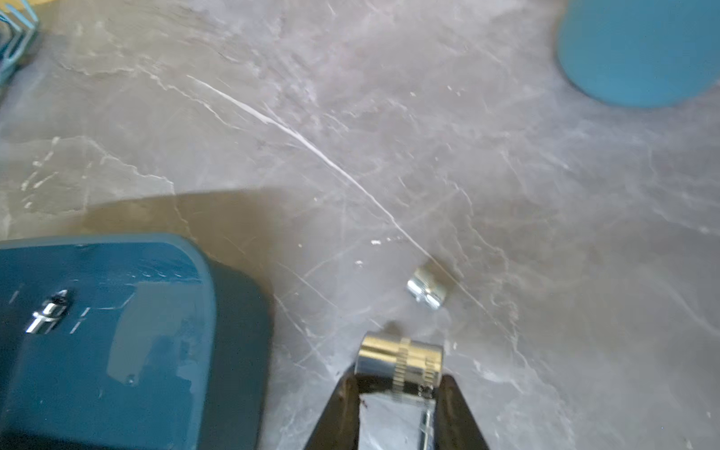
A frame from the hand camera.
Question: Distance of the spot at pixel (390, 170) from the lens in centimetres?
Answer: As far as I can tell, the spot at pixel (390, 170) is 22.5 cm from the camera.

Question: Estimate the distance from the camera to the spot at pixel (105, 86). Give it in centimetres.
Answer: The range from the camera to the spot at pixel (105, 86) is 37.1 cm.

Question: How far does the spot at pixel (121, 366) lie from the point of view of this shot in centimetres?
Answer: Measured from the camera, the spot at pixel (121, 366) is 24.8 cm away.

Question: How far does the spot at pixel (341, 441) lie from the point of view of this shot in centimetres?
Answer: The distance between the camera and the spot at pixel (341, 441) comes out to 7.2 cm.

